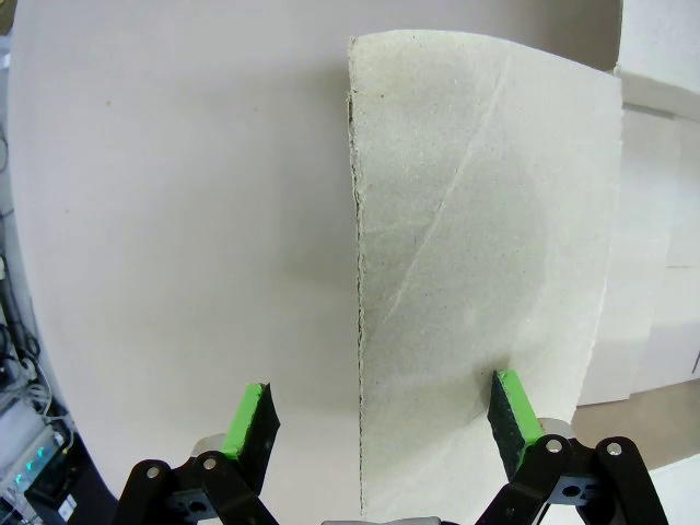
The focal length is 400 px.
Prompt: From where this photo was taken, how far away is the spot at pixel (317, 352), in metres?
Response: approximately 0.292 metres

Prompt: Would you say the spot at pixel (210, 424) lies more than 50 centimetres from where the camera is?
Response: no

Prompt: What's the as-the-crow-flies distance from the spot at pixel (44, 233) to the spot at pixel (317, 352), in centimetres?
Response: approximately 26.2 centimetres

